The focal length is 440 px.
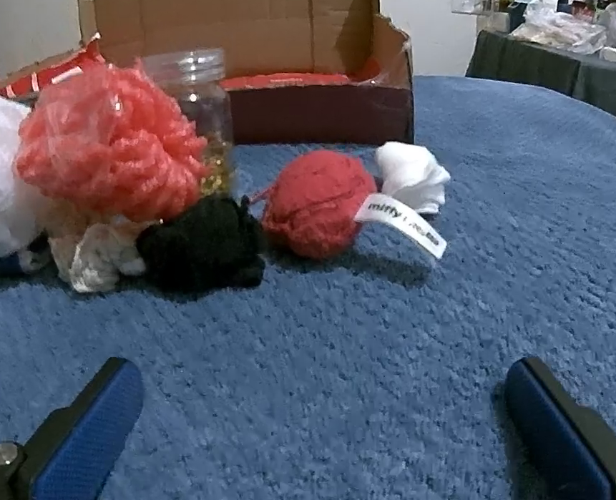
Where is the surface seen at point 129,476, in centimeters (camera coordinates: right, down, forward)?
(-4.3, 5.5, 9.0)

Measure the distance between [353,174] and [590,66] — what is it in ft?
2.579

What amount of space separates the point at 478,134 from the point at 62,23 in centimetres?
158.3

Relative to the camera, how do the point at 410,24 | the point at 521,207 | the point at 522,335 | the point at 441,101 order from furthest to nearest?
1. the point at 410,24
2. the point at 441,101
3. the point at 521,207
4. the point at 522,335

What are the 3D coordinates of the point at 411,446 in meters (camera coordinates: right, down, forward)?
(0.025, 0.047, 0.096)

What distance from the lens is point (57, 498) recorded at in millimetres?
64

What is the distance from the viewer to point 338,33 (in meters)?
0.462

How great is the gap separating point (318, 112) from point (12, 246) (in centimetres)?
18.9

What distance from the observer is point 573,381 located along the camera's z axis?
10.7cm

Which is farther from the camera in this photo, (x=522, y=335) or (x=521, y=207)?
(x=521, y=207)

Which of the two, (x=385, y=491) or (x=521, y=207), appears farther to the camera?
(x=521, y=207)

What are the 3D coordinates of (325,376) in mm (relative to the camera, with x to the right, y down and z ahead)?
(5, 35, 117)

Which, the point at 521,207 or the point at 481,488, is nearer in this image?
the point at 481,488

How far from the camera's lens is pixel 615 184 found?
222mm

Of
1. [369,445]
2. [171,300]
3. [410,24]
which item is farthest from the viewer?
[410,24]

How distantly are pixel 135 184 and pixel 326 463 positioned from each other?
0.323 feet

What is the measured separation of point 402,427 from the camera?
101 millimetres

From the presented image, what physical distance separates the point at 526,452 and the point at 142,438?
96 mm

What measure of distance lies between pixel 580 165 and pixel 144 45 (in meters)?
0.490

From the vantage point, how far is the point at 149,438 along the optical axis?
3.92 inches

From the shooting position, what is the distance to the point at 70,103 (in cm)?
12.8

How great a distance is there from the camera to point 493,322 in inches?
5.21

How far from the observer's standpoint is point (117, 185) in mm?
128
